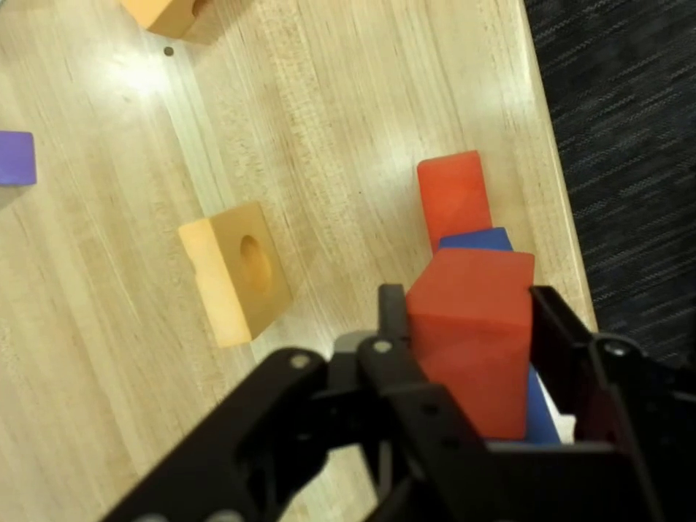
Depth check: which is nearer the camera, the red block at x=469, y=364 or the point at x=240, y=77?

The red block at x=469, y=364

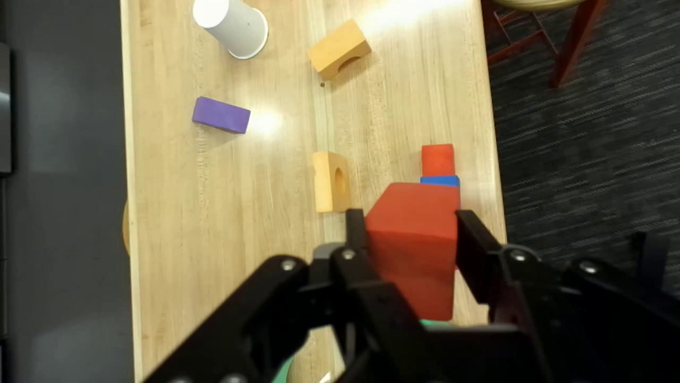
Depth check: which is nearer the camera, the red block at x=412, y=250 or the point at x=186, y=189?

The red block at x=412, y=250

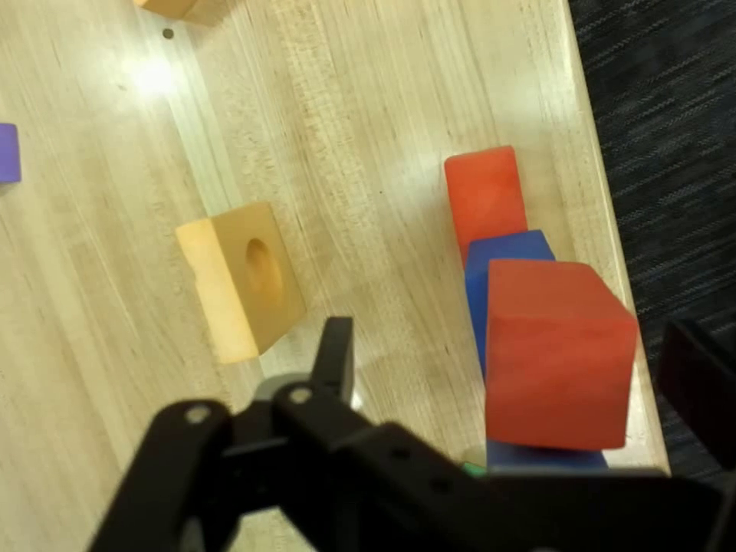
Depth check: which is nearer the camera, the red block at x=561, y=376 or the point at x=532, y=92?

The red block at x=561, y=376

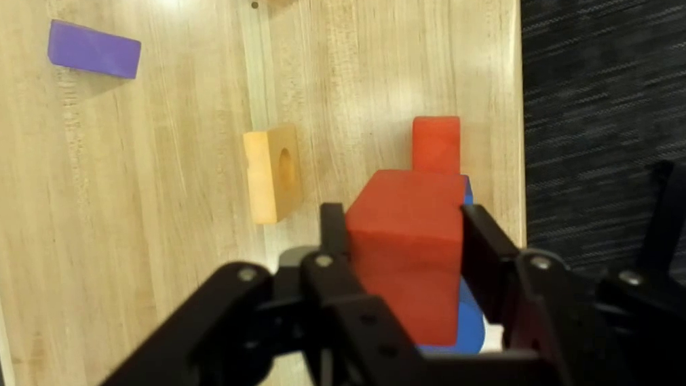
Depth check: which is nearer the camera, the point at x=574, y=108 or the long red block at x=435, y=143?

The long red block at x=435, y=143

